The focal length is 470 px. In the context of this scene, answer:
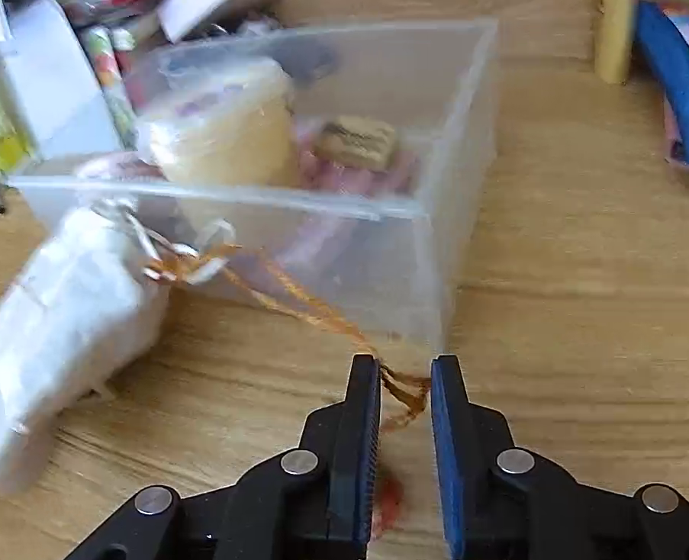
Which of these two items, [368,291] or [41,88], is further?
[41,88]

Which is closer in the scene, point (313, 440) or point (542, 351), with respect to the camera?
point (313, 440)

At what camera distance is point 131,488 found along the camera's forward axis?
0.555 feet

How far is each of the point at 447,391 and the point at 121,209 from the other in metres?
0.151

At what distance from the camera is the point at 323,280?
0.584ft

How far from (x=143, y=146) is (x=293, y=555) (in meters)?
0.154

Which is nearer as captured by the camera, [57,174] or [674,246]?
[674,246]

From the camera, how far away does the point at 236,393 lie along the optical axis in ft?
0.631

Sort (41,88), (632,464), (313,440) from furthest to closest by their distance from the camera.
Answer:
(41,88)
(632,464)
(313,440)

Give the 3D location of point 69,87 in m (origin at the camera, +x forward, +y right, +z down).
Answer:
(0.339, -0.248, -0.163)

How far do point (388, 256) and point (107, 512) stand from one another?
157 mm

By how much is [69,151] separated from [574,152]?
323mm

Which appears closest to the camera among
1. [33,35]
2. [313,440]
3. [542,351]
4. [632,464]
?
[313,440]

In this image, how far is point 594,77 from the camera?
310 millimetres

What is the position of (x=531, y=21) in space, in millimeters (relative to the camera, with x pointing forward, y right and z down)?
(319, 148, -210)

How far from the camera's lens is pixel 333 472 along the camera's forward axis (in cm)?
8.0

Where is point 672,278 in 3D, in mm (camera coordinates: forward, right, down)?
(179, 150, 1)

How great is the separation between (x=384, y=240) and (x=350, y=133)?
0.106m

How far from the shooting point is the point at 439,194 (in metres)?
0.135

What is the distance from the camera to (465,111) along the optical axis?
0.157m

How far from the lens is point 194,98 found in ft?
0.610

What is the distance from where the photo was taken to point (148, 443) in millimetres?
183

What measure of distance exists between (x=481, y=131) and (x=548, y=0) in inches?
8.21
